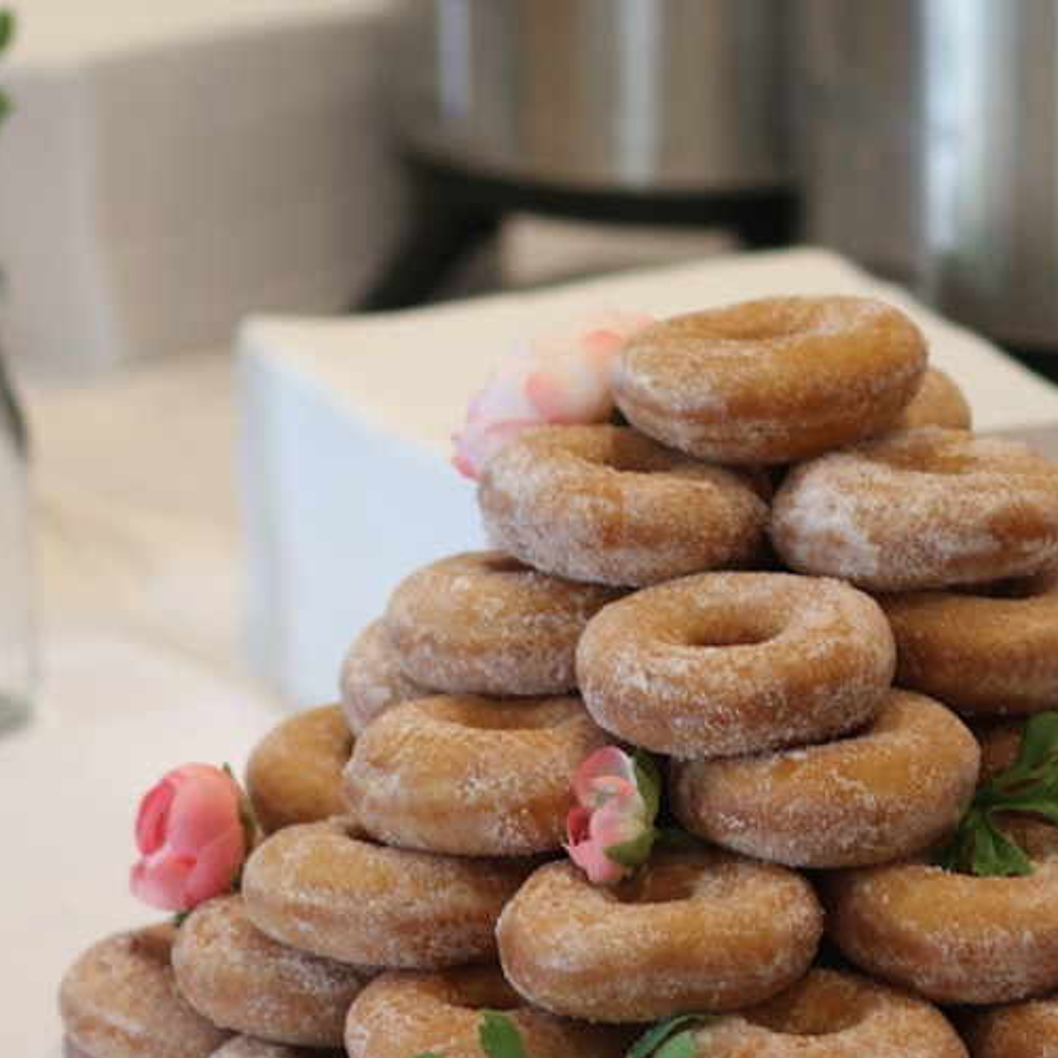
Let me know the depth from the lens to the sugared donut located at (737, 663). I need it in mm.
1020 mm.
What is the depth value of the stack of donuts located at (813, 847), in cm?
102.6 cm.
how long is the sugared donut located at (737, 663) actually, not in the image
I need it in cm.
7.4 cm.
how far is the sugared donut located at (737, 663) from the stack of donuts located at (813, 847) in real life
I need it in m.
0.046 m.
